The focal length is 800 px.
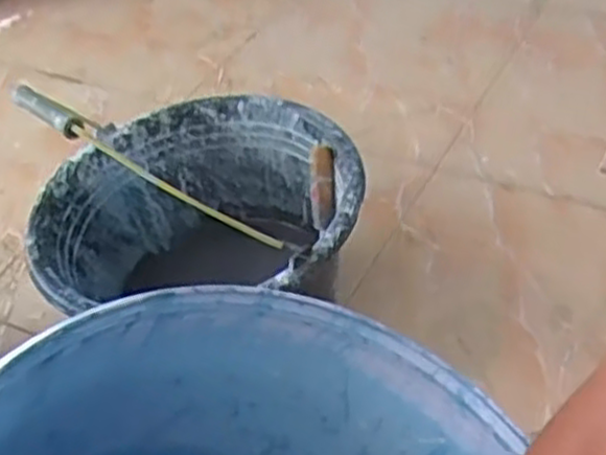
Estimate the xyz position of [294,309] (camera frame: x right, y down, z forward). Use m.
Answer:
(-0.003, 0.038, 0.371)

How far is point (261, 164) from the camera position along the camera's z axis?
0.871 m

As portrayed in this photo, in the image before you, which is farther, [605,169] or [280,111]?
[605,169]

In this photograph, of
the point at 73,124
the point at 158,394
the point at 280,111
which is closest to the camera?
the point at 158,394

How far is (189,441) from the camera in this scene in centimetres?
42.7

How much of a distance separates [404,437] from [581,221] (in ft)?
1.795

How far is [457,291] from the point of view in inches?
32.71

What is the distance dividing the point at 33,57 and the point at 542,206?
91.4 centimetres

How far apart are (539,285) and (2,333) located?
583 millimetres

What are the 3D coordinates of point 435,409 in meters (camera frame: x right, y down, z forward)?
(0.068, 0.092, 0.398)

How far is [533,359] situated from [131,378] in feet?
1.632

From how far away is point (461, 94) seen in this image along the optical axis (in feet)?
3.514

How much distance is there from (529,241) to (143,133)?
16.92 inches

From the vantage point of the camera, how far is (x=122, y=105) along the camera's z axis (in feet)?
3.968

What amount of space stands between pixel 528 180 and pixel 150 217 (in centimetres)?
43.7

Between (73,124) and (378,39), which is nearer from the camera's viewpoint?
(73,124)

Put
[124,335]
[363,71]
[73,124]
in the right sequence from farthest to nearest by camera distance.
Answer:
[363,71], [73,124], [124,335]

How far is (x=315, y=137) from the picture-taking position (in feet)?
2.643

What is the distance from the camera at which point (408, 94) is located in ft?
3.556

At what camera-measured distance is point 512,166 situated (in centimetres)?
96.6

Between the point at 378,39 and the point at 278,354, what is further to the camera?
the point at 378,39

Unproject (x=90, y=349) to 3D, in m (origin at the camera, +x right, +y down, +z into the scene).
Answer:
(-0.081, 0.048, 0.322)

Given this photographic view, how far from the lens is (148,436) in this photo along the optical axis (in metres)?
0.416
